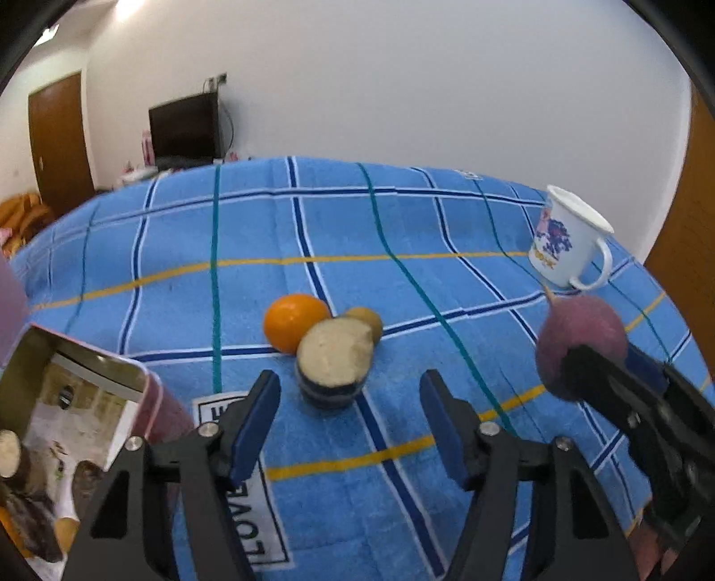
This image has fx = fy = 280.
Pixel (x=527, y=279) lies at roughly 24.9 cm from the camera.
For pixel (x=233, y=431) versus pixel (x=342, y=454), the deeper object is pixel (x=342, y=454).
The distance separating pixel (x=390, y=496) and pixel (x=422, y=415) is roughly 4.9 cm.
